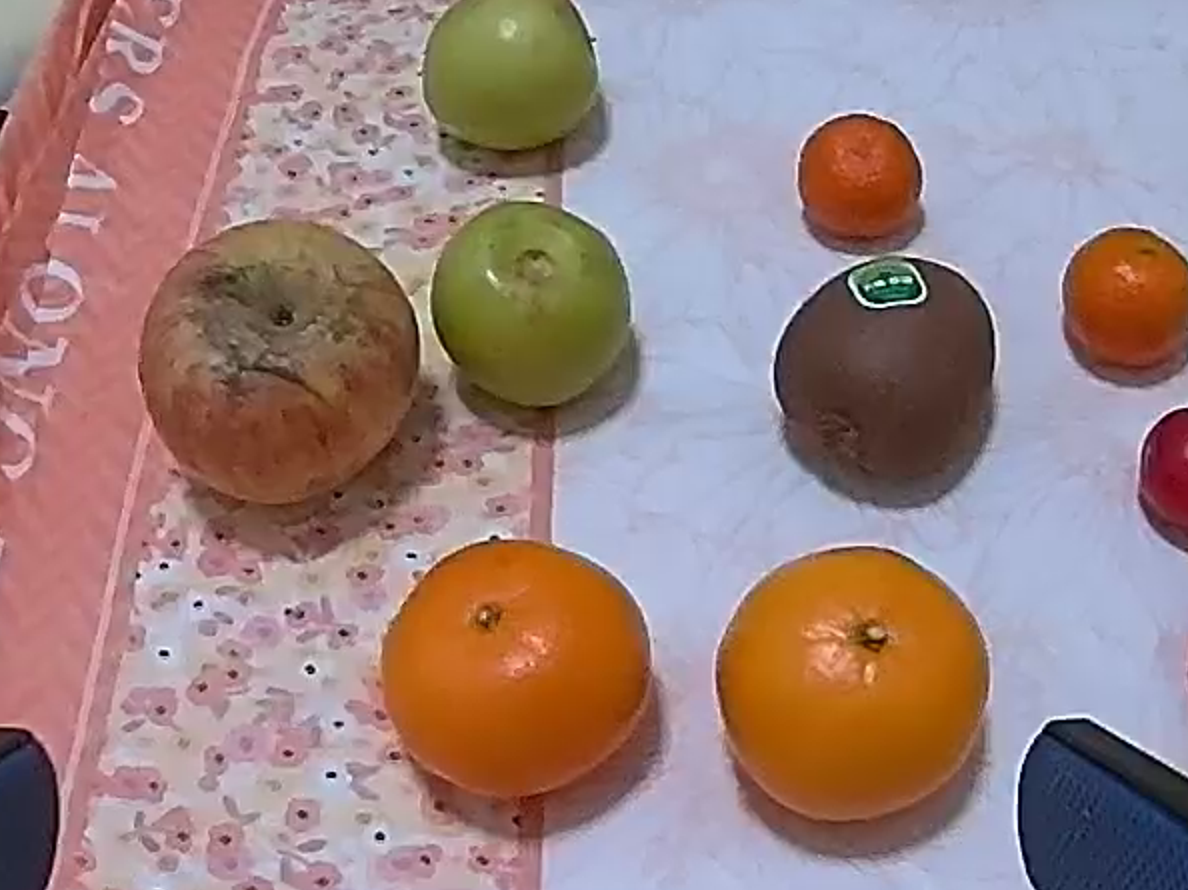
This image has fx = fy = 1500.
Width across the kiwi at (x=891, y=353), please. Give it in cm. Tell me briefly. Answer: The width of the kiwi at (x=891, y=353) is 5.6cm.
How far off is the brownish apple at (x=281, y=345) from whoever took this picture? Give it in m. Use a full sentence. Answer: The brownish apple at (x=281, y=345) appears at a camera distance of 0.360m.
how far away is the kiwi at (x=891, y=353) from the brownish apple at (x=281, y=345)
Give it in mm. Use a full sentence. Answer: The segment joining the brownish apple at (x=281, y=345) and the kiwi at (x=891, y=353) has a length of 149mm.
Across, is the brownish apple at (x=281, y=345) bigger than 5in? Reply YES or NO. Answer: NO
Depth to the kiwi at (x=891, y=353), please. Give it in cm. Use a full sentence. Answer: In camera coordinates, the kiwi at (x=891, y=353) has a depth of 36.1cm.
